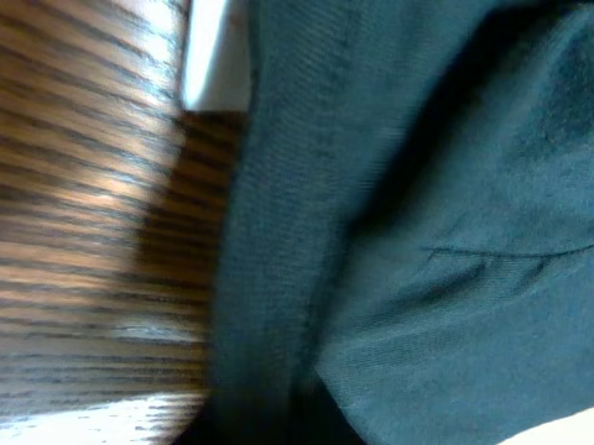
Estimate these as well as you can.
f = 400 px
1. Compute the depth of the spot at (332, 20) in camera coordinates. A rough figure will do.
Estimated at 0.07 m.
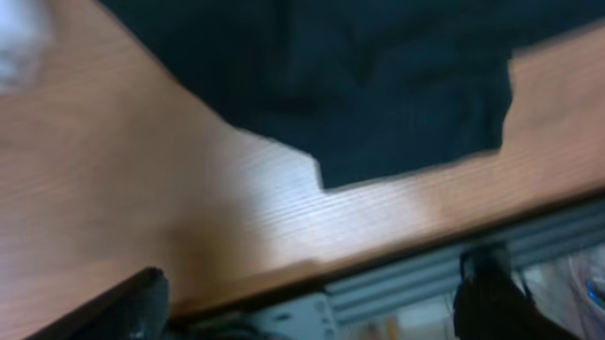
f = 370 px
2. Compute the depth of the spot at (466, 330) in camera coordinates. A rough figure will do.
Estimated at 0.09 m.
